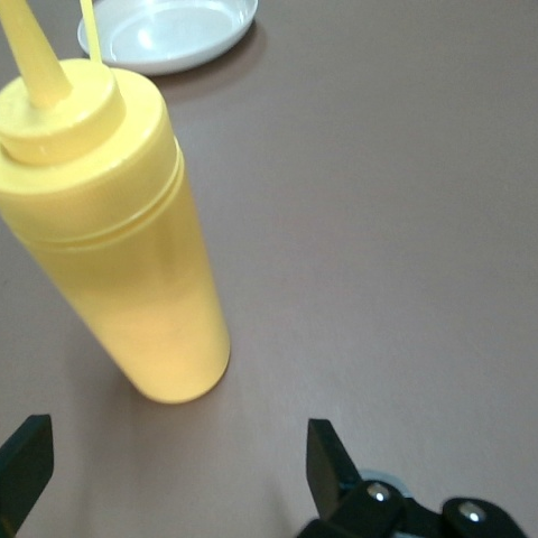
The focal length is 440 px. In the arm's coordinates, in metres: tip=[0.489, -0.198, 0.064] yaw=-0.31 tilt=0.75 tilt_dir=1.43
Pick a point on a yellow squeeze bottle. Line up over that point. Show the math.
Yellow squeeze bottle: at (76, 156)
Where the gripper would land: (211, 465)
Offset right in the image ≈ -0.011 m
Offset up in the image ≈ 0.047 m
Image right, in the arm's axes = (cos(yaw), sin(yaw)) = (cos(-0.31), sin(-0.31)) = (0.952, -0.305)
Image up, in the arm's axes = (-sin(yaw), cos(yaw)) = (0.305, 0.952)
Move = offset right × image right + offset up × image up = -0.011 × (0.952, -0.305) + 0.047 × (0.305, 0.952) = (0.004, 0.048) m
Goal = tip + move = (0.489, -0.198) + (0.004, 0.048) = (0.493, -0.150) m
Distance to move = √(0.004² + 0.048²) = 0.048 m
Lined up before the move (within 0.02 m)? 0.048 ≥ 0.02, so no
